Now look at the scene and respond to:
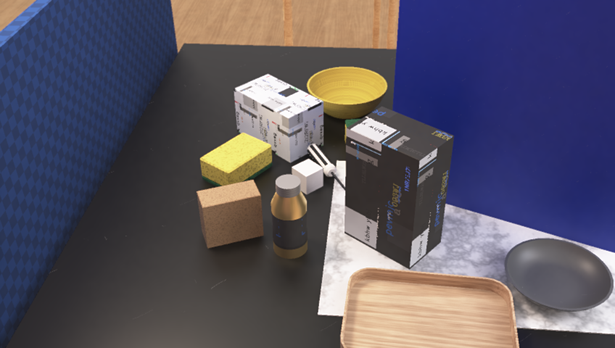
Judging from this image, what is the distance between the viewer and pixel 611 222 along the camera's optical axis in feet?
2.751

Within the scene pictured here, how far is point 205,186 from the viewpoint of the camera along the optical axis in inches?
38.96

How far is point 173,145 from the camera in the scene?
1082 mm

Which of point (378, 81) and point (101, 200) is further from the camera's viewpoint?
point (378, 81)

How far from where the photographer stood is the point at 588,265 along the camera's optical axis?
82.0 cm

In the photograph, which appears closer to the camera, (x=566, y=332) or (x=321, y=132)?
(x=566, y=332)

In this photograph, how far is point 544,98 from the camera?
797 millimetres

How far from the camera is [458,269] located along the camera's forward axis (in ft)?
2.750

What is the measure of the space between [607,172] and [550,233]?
4.75 inches

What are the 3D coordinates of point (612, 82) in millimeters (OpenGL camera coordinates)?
(333, 100, -749)

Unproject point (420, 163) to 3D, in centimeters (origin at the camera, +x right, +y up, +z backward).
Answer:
(12.3, 1.1, -75.0)

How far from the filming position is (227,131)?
1.113 metres

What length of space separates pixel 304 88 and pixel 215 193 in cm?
42.4

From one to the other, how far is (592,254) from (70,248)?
0.648 metres

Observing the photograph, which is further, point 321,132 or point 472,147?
point 321,132

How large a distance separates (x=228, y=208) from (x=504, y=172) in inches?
13.89

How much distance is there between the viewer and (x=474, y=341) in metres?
0.742
